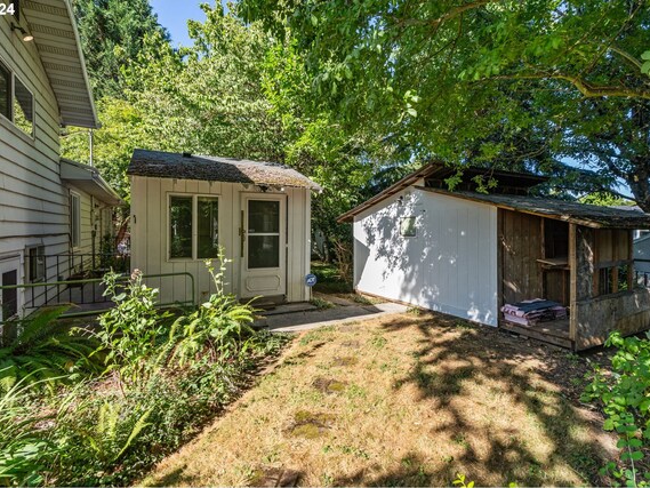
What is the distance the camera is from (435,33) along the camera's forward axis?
15.0 feet

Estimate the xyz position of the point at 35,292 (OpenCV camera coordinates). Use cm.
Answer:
(-527, 88, 650)

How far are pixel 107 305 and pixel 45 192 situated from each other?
250cm

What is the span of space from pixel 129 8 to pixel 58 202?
71.2ft

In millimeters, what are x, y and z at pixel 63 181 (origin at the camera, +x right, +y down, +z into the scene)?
(-6015, -1441, 8194)

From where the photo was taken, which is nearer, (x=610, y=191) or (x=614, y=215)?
(x=614, y=215)

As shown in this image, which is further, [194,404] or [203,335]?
[203,335]

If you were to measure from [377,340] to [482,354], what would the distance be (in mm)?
1629

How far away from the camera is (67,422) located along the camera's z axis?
288 centimetres

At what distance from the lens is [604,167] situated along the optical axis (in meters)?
10.6

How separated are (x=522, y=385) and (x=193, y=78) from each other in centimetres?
1380

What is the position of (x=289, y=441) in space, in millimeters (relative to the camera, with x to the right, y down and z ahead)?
(-328, 1840, 3293)

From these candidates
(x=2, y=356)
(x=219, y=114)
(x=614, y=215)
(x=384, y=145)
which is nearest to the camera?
(x=2, y=356)

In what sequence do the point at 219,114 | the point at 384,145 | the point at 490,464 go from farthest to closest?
the point at 219,114 > the point at 384,145 > the point at 490,464

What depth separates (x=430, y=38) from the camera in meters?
4.71

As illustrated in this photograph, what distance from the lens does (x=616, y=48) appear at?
4.28 meters

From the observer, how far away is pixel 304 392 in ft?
13.6

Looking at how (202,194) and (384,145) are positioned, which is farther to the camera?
(384,145)

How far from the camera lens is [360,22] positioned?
13.9 ft

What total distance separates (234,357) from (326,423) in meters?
1.75

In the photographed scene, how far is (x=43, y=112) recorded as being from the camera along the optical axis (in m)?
7.07

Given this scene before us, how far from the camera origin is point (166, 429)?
328 centimetres

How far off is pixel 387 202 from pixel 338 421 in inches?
272
